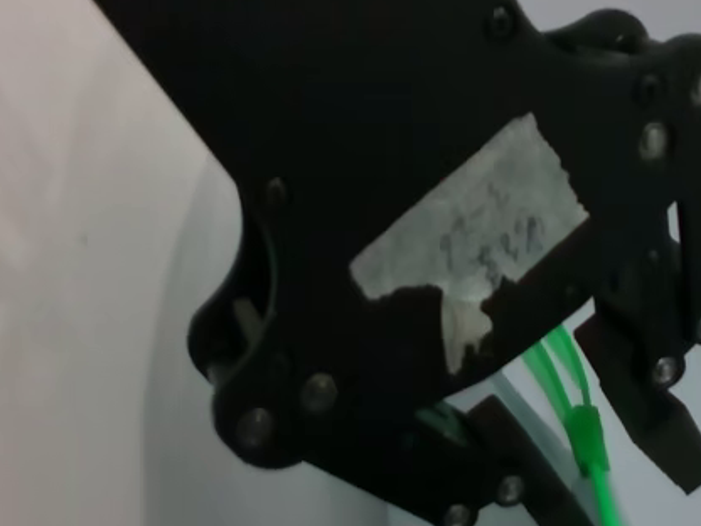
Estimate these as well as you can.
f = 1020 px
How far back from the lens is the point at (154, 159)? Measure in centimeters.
37.7
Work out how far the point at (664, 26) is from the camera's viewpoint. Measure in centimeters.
47.9
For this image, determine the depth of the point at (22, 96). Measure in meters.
0.346
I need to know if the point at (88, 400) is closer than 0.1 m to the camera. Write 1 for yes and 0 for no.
0
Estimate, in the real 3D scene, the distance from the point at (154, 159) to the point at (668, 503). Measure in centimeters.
24.7
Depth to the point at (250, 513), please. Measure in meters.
0.341
